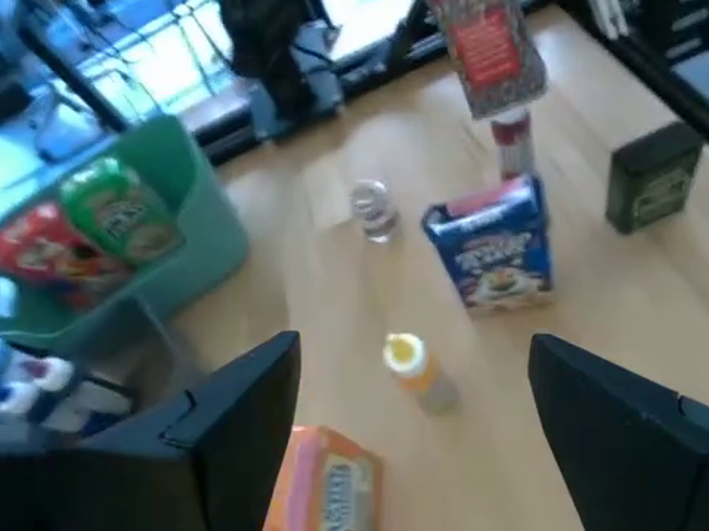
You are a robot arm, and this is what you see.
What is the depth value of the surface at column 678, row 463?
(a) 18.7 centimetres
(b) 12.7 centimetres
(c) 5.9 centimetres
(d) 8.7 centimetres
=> c
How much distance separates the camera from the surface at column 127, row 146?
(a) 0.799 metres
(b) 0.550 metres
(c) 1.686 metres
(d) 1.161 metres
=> b
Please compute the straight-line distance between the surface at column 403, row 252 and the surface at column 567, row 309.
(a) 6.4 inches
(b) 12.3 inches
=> a
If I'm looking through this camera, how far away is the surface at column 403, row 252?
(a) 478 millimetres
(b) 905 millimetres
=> a
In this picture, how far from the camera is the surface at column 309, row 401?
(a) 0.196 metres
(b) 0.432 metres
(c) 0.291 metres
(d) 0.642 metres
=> b
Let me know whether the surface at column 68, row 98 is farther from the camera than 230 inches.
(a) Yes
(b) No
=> b
